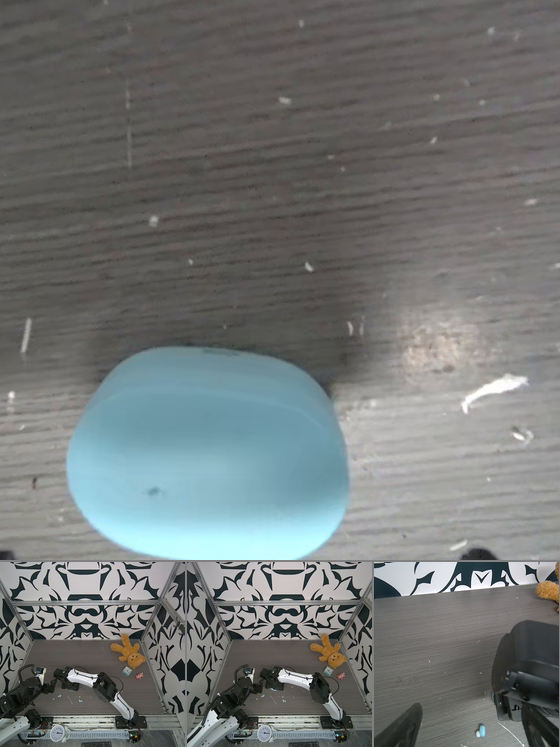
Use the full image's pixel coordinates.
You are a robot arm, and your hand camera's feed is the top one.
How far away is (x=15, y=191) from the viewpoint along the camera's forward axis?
0.367 ft

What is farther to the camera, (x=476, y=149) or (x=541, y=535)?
(x=541, y=535)

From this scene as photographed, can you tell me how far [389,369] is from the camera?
0.127 metres

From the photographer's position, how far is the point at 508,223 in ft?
0.382

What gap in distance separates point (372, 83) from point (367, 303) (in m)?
0.044

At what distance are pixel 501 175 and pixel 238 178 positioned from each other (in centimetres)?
5.5

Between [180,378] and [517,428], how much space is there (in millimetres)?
84

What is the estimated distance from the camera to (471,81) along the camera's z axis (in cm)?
10.7

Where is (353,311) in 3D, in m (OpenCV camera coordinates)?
(0.016, 0.007, 0.122)

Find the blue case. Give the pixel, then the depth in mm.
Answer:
[206,457], 103 mm

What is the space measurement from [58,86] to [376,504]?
0.396ft

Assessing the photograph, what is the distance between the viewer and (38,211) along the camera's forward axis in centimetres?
11.3

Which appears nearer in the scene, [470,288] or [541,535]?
[470,288]

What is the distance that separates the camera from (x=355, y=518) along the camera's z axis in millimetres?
141

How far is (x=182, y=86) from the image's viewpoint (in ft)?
0.348

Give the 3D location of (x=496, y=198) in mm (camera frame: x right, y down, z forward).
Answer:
(46, -16, 115)

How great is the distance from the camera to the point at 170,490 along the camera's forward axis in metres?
0.105
